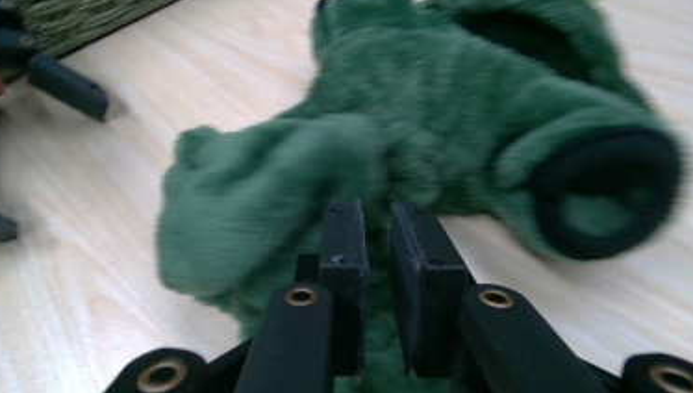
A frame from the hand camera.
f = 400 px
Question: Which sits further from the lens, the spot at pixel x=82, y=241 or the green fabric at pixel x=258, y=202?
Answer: the spot at pixel x=82, y=241

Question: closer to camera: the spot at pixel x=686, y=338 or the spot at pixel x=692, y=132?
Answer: the spot at pixel x=686, y=338

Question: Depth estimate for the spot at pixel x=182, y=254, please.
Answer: about 10.4 cm

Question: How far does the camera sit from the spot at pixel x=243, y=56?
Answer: about 26.1 cm

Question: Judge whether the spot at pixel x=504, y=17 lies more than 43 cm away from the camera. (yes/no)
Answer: no

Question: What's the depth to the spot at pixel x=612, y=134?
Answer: about 12.3 cm

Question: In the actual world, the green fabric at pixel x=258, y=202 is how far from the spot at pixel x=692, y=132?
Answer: about 21.1 cm

